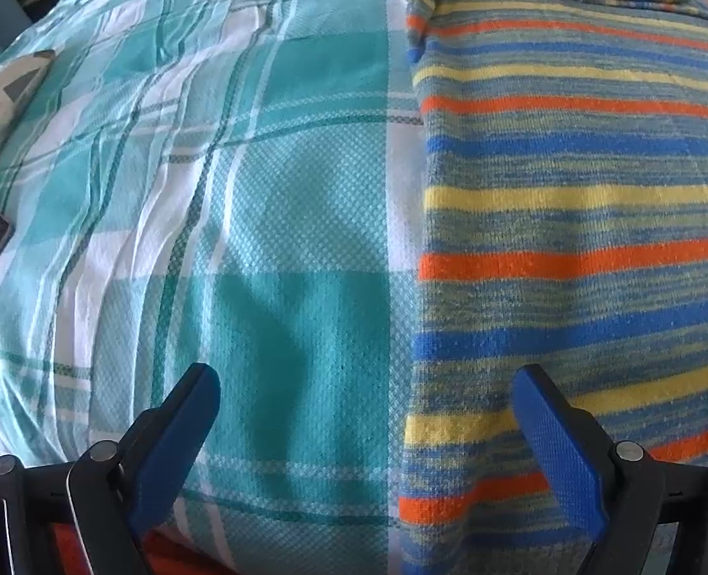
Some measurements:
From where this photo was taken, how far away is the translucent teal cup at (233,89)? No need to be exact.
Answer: I can't spot any translucent teal cup.
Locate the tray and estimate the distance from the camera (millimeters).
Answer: The camera can't see the tray from here.
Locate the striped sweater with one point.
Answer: (626,219)
